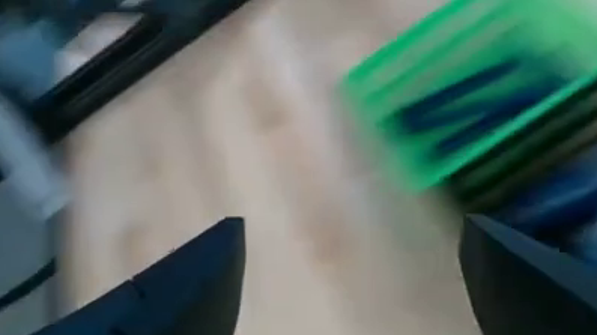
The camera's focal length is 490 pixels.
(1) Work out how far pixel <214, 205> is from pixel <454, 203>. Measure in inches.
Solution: The distance is about 8.5 inches.
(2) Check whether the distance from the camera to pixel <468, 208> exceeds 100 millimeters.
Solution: Yes
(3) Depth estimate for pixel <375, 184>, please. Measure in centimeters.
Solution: Maybe 36.5 centimeters.
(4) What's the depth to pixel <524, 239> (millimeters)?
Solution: Pixel <524, 239> sits about 90 millimeters away.
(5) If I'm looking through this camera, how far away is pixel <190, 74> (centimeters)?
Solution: Depth: 54.2 centimeters.
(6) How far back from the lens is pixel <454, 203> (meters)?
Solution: Pixel <454, 203> sits about 0.303 meters away.
